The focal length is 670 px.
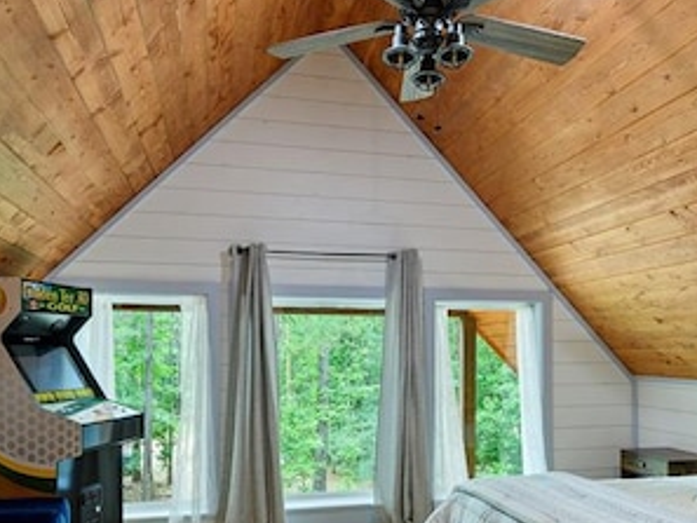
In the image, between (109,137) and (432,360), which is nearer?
(109,137)

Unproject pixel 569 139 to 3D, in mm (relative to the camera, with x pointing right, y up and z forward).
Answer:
(1187, 632, 3706)

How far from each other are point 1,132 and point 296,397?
3068mm

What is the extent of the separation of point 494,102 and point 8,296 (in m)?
2.86

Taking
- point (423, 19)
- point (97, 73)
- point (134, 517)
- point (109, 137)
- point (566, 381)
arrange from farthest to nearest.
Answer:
1. point (566, 381)
2. point (134, 517)
3. point (109, 137)
4. point (97, 73)
5. point (423, 19)

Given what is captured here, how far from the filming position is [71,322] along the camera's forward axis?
414 cm

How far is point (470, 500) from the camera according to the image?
3365mm

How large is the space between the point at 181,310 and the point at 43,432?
4.95 ft

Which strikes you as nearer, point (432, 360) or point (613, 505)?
point (613, 505)

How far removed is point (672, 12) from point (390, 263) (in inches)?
105

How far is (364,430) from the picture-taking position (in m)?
5.13

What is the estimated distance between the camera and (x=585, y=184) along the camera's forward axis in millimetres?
3904

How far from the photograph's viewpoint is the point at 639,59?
2.92 m

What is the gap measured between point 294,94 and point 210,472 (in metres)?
2.74

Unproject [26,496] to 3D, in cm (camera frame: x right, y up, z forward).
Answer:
(-168, -123, 342)

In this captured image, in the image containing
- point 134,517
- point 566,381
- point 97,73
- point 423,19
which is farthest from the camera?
point 566,381

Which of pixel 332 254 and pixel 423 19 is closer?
pixel 423 19

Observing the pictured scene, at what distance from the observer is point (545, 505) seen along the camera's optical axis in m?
3.02

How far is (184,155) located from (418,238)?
69.6 inches

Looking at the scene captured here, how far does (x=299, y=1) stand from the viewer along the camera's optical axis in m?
3.90

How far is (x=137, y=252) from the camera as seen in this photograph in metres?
4.64

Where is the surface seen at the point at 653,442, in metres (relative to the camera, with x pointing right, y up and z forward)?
(2.42, -1.44, 5.11)

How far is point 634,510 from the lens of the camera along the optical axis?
296 centimetres
